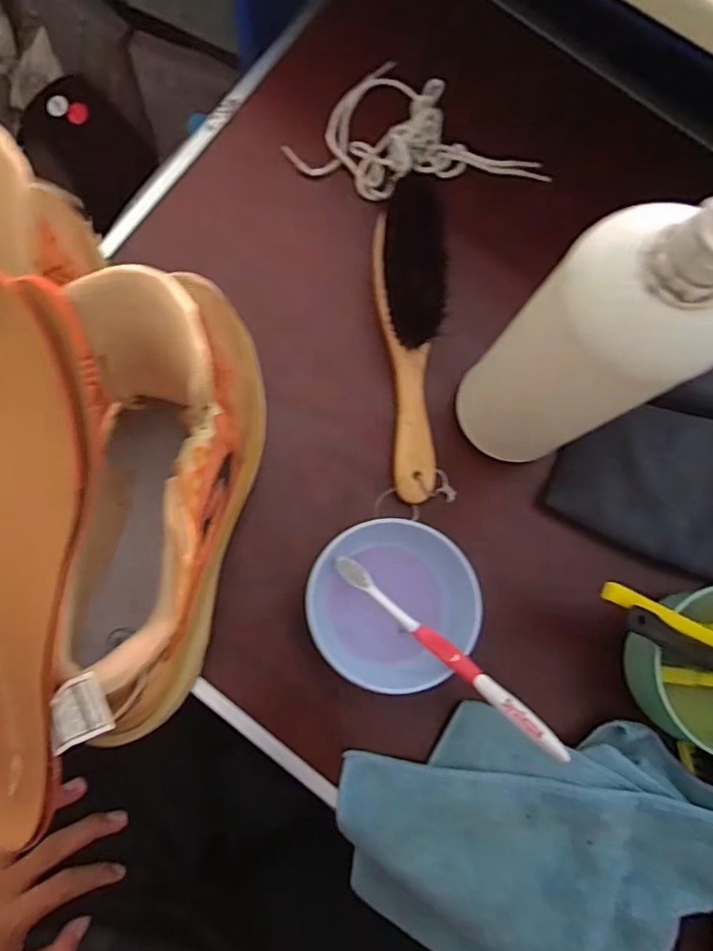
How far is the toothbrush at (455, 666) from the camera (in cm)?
37.6
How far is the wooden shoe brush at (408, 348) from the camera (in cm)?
43.8
